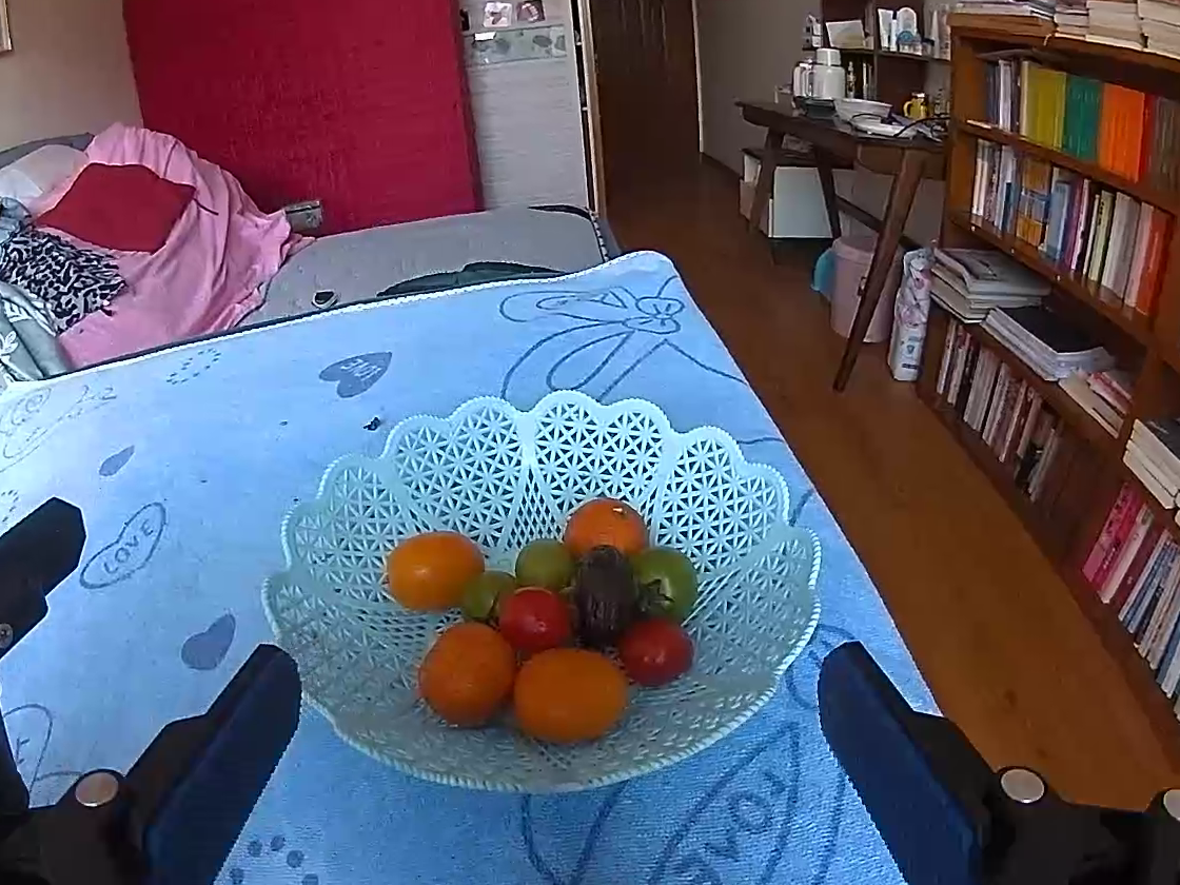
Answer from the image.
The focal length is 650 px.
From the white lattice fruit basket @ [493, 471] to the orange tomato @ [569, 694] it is 14.6 centimetres.
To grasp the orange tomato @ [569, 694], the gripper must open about 4.1 centimetres.
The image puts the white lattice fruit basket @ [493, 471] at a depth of 33.4 centimetres.
